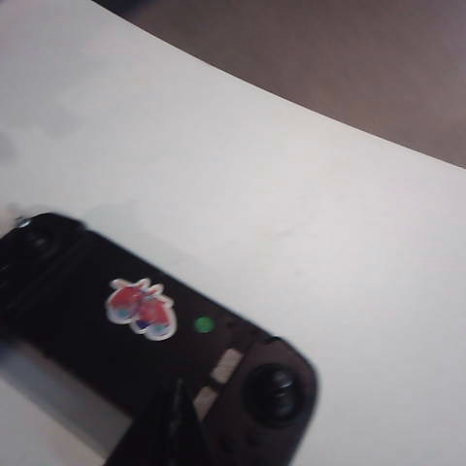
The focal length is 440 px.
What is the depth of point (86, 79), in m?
0.419
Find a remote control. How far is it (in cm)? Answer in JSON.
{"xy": [55, 285], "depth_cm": 26.7}
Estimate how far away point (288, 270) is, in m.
0.304
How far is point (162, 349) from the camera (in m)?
0.245
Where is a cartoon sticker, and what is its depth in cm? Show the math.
Pixel: (139, 305)
Opposite edges: (113, 292), (176, 321)
Apparent size = sqrt((176 - 113)^2 + (321 - 292)^2) = 69 px
True size ≈ 4.3 cm
Distance from the camera = focal length * true size / apparent size = 440 * 4.3 / 69 = 27.4 cm
